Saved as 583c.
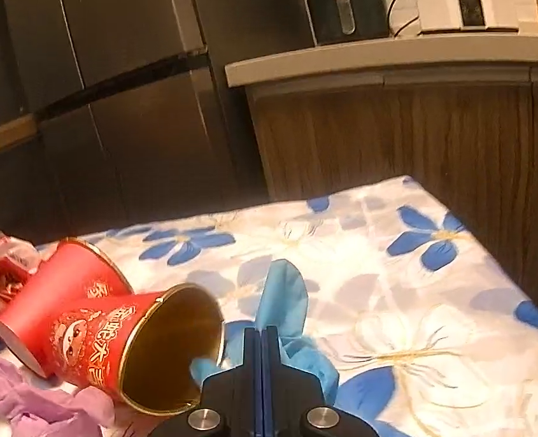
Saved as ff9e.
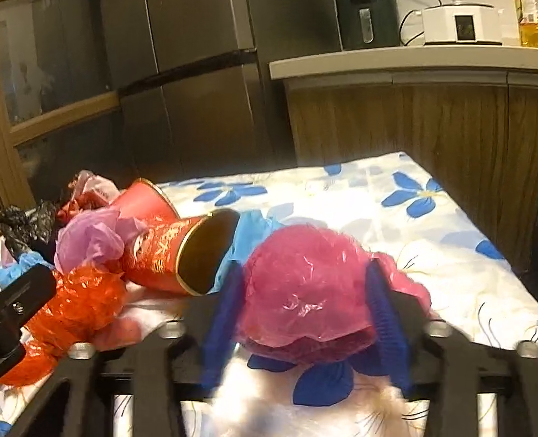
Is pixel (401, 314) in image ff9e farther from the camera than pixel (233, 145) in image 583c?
no
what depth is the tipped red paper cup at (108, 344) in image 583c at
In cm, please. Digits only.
15.3
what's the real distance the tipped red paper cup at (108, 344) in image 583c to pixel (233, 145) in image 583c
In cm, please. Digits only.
76.7
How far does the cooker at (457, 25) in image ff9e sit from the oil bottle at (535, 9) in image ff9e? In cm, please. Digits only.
31.0
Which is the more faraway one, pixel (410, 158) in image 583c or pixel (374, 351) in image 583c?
pixel (410, 158) in image 583c
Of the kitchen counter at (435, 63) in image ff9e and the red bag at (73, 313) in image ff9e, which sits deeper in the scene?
kitchen counter
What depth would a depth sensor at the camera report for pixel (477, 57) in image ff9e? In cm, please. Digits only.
52.7
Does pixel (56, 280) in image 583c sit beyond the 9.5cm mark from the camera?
yes
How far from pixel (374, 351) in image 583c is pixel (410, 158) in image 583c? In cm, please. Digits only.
63.1
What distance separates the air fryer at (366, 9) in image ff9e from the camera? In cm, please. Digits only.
85.8
